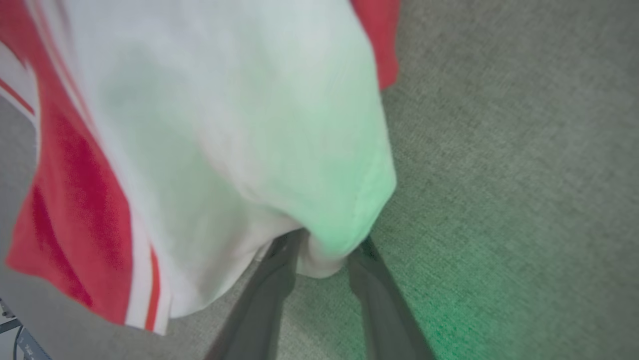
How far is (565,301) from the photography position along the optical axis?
0.272 feet

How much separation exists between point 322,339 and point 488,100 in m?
0.110

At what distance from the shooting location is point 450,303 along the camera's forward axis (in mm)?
87

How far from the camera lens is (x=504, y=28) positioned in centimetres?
8.4

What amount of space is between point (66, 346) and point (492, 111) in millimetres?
240

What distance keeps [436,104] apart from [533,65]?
0.036 meters

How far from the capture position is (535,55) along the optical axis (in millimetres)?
83

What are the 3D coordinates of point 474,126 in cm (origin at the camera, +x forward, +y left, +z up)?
(8.6, -5.5, 1.8)

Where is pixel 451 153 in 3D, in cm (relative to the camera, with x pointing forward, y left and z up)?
(8.7, -4.7, 0.9)

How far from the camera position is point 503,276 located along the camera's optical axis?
3.34 inches

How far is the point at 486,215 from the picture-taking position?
0.085 m

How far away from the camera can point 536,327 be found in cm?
8.4

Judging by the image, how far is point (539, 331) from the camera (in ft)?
0.276

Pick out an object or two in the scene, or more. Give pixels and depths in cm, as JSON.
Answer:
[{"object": "green glow", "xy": [449, 279], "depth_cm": 8.7}]

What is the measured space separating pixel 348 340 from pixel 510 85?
0.112 metres
